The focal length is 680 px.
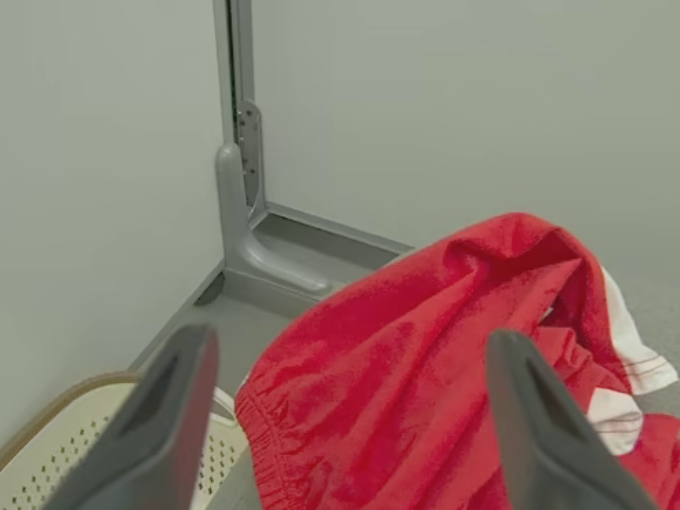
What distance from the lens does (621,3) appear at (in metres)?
0.70

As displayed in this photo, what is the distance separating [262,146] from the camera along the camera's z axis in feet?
3.23

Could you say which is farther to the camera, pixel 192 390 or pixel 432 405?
pixel 432 405

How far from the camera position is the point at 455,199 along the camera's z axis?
2.960ft

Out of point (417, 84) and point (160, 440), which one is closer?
point (160, 440)

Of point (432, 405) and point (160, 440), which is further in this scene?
point (432, 405)

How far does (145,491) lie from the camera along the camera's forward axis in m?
0.07

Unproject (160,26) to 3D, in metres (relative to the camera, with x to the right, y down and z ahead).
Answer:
(-0.174, -0.221, 0.669)

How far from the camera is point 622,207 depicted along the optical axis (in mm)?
814

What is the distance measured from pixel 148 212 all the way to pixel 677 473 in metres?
0.58

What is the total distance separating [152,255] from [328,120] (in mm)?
304

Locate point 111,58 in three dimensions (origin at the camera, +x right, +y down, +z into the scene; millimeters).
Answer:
(-205, -176, 614)

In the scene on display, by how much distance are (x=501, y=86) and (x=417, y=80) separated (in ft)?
0.33

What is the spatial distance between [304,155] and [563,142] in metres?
0.35

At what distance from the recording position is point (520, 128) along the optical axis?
2.665 feet

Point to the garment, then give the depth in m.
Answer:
[402, 485], 0.246 m

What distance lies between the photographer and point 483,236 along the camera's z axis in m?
0.34

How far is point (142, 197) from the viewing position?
0.72 meters
